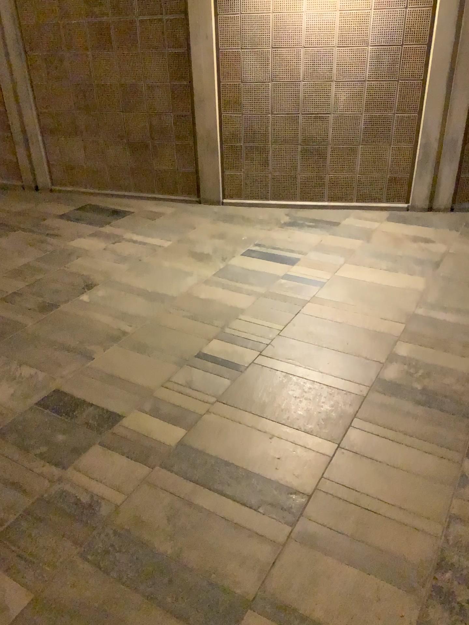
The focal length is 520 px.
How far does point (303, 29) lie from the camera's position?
163 inches

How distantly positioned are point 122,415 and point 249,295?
50.3 inches

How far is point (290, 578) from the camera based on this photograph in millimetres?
1650

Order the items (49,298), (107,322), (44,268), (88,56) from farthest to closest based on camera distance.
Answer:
1. (88,56)
2. (44,268)
3. (49,298)
4. (107,322)

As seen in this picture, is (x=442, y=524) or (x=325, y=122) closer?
(x=442, y=524)

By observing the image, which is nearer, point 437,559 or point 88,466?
point 437,559

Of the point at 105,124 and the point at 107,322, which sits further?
the point at 105,124

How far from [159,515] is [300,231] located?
2886mm

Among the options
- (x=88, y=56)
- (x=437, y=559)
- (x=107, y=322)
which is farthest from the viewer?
(x=88, y=56)

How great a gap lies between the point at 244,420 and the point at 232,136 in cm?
308

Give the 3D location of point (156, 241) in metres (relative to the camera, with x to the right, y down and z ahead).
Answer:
(-0.62, -0.52, 4.19)

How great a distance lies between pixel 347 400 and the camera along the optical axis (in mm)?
2402

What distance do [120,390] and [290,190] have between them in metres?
2.90

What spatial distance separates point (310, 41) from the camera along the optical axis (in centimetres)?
415

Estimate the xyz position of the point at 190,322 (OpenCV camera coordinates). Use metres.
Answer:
(-0.25, 0.10, 3.08)

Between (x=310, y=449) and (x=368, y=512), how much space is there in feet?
1.19

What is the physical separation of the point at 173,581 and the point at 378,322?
6.09 feet

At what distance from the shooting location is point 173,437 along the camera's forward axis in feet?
7.37

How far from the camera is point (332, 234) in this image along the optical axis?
13.8 feet

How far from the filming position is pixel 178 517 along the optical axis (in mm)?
1864

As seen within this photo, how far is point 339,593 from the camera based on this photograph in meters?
1.61

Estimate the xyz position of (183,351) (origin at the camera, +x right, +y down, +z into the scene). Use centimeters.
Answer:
(-27, 25, 282)

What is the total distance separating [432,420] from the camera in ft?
7.43
